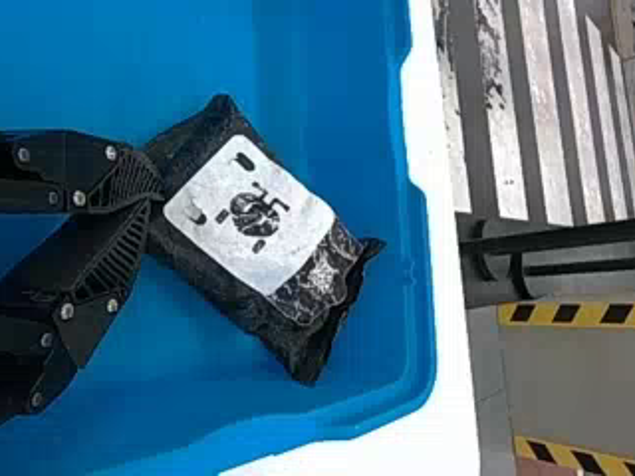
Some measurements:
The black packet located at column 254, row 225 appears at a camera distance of 0.7 ft.
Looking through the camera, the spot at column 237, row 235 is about 0.7 ft away.
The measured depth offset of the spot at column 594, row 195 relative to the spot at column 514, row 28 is 2.9 ft.
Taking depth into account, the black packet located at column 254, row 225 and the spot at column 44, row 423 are 0.4 ft apart.
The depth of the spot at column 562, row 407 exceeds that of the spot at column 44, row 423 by 5.9 ft.
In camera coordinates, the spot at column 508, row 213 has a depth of 8.1 ft.
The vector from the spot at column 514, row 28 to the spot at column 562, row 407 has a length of 7.8 ft.
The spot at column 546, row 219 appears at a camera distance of 9.5 ft.
